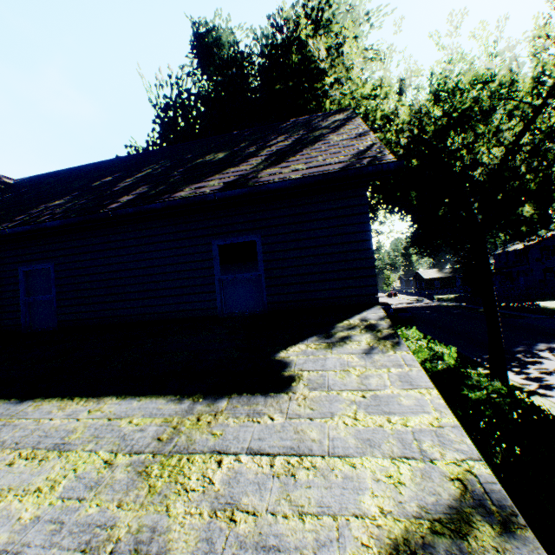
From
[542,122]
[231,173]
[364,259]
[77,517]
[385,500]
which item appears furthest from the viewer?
[542,122]

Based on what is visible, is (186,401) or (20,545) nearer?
(20,545)

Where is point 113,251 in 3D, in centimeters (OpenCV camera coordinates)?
(-366, -59, 618)

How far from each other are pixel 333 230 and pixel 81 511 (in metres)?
4.78

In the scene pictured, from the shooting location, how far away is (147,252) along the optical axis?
19.7 feet

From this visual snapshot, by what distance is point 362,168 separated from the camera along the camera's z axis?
4707mm

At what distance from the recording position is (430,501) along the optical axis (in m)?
1.45

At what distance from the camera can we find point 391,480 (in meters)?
1.59

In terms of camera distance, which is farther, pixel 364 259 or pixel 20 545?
pixel 364 259

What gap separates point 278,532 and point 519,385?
14.5 meters

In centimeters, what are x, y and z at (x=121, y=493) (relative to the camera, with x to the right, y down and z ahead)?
(-98, 136, 175)

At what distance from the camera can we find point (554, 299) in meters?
38.9

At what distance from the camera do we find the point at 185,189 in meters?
6.01

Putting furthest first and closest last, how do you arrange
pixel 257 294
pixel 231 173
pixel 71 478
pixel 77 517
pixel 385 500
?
pixel 257 294
pixel 231 173
pixel 71 478
pixel 77 517
pixel 385 500

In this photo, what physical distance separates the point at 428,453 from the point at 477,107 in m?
16.4

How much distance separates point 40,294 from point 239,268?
9053 millimetres

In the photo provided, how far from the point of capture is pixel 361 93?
1181 cm

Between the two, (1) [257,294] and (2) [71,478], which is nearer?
(2) [71,478]

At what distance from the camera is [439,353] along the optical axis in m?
10.1

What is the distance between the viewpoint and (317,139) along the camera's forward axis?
7293mm

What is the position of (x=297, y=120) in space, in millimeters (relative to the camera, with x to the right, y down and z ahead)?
(733, -5883, 10430)

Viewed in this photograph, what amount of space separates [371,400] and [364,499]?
915 mm

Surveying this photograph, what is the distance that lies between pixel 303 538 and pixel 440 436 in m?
1.12
